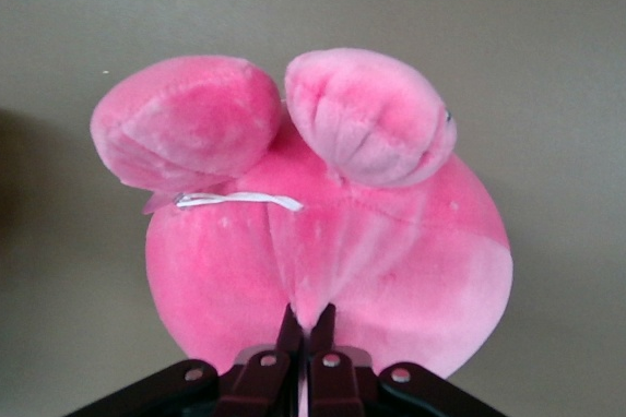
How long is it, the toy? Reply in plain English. 14.5 cm, roughly.
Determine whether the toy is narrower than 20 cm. yes
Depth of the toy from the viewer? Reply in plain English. Looks like 15.8 cm.
